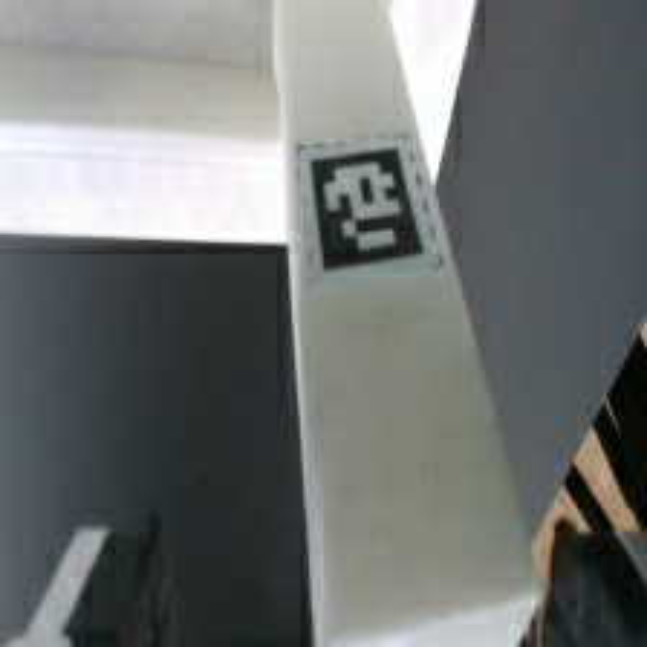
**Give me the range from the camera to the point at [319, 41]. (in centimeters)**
12.4 cm.

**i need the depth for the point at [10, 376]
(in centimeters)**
23.4 cm.

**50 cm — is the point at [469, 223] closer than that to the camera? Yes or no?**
Yes.

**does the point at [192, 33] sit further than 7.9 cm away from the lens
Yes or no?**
Yes.

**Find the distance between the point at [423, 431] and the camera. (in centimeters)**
7.4 cm.

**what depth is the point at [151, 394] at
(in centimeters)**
25.3 cm.

